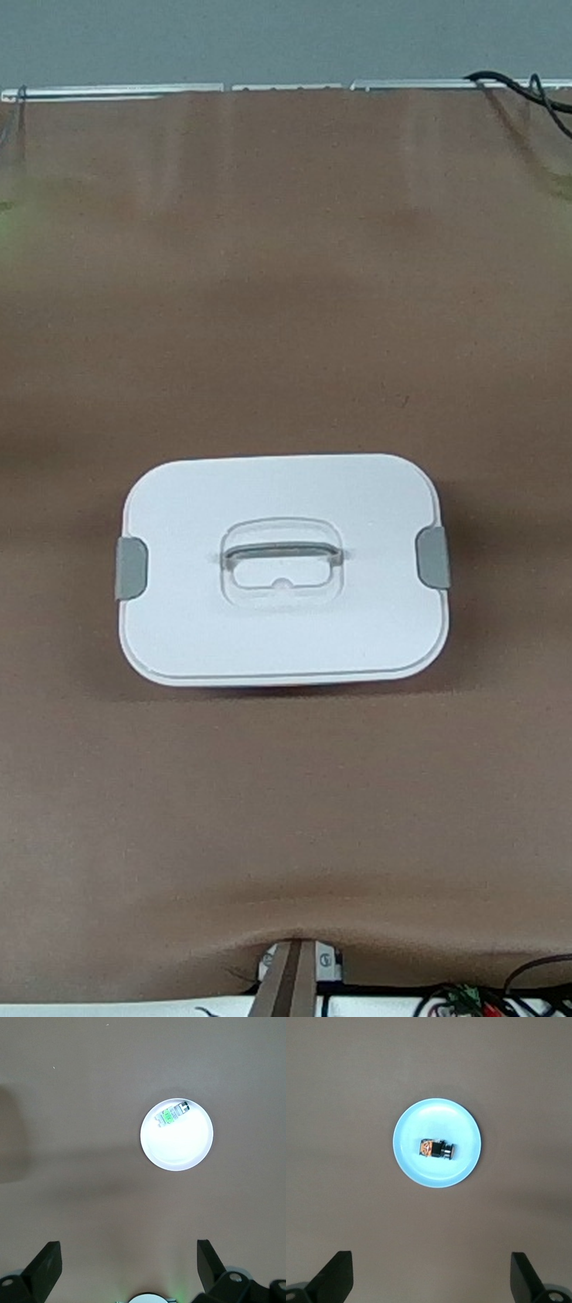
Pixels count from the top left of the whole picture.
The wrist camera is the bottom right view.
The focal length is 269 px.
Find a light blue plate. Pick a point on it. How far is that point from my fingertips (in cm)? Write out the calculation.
Where the fingertips would meet: pixel (432, 1266), depth ≈ 16.4 cm
Light blue plate: pixel (433, 1175), depth ≈ 58.0 cm
Forward = object depth − fingertip depth = 58.0 − 16.4 = 41.6 cm
Right of the fingertips ≈ -2.2 cm
Down from the fingertips ≈ -4.1 cm
Straight-line distance = √(forward² + right² + down²) = √(41.6² + (-2.2)² + (-4.1)²) = 41.9 cm
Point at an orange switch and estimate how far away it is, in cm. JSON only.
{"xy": [436, 1149], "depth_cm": 54.2}
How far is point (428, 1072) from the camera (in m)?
0.549
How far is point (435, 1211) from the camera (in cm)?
60.1
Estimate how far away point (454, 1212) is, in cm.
59.4
